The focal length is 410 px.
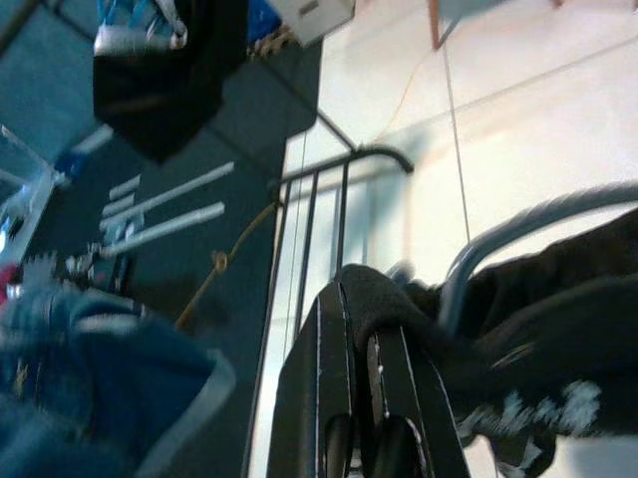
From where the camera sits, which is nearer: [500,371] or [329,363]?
[329,363]

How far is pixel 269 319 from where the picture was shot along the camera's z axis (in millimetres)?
1218

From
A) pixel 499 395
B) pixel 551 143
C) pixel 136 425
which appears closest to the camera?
pixel 499 395

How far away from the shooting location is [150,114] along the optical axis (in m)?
0.740

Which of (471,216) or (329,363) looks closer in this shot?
(329,363)

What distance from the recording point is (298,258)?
1.266 meters

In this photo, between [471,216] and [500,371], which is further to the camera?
[471,216]

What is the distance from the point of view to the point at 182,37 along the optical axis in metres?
0.669

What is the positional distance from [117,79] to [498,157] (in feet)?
2.876

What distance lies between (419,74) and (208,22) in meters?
0.869

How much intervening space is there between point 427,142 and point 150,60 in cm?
78.6

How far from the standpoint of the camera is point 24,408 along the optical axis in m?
0.351

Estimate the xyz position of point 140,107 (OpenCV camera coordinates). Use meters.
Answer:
(-0.328, -0.237, 0.727)

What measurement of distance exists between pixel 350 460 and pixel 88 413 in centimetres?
41.3

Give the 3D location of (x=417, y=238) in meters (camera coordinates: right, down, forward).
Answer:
(0.249, 0.001, 1.057)

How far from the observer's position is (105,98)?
2.324 feet

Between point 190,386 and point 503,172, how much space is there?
884 millimetres

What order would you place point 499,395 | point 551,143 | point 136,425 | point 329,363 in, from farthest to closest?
point 551,143, point 136,425, point 499,395, point 329,363

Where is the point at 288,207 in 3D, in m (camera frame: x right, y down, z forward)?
(-0.114, -0.105, 1.391)

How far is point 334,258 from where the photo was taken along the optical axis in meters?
1.180

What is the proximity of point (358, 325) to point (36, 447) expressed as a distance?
0.442 meters

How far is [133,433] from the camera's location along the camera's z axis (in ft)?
1.364

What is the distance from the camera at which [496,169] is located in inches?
40.06
